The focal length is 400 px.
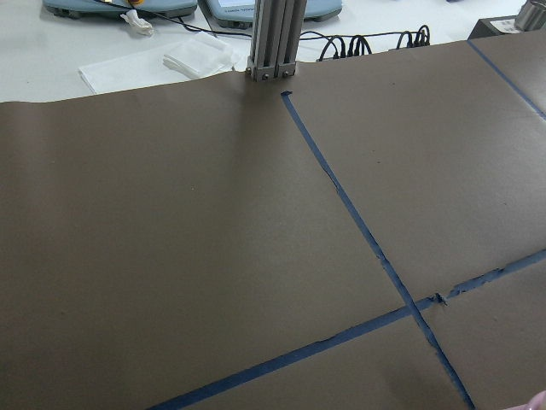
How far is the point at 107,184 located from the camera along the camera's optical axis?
0.451m

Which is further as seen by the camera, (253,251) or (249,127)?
(249,127)

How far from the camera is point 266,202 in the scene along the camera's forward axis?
1.524 feet

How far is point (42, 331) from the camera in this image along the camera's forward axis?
1.157 feet

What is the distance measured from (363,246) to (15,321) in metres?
0.351

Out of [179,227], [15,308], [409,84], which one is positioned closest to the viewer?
[15,308]

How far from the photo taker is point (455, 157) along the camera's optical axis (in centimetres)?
55.0

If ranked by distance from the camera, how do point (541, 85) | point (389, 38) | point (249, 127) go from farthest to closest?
1. point (389, 38)
2. point (541, 85)
3. point (249, 127)

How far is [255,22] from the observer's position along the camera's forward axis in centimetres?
51.8

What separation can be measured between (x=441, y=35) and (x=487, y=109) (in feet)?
1.297

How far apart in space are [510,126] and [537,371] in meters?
0.372

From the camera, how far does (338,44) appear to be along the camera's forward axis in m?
0.785

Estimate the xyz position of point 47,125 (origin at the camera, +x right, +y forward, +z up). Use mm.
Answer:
(-279, 489, 101)

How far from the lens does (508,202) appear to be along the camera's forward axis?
0.515m

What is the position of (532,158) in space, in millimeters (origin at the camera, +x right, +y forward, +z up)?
(374, 571, 70)

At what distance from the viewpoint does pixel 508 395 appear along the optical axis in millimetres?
373

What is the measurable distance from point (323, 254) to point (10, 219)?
331 mm

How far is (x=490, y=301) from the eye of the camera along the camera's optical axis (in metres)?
0.429

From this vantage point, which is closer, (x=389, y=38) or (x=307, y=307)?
(x=307, y=307)

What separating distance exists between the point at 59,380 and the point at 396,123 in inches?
20.02

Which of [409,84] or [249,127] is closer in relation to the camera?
[249,127]

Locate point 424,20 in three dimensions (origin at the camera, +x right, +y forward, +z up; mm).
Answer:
(364, 954, 448)

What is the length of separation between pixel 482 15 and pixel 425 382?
0.993 metres
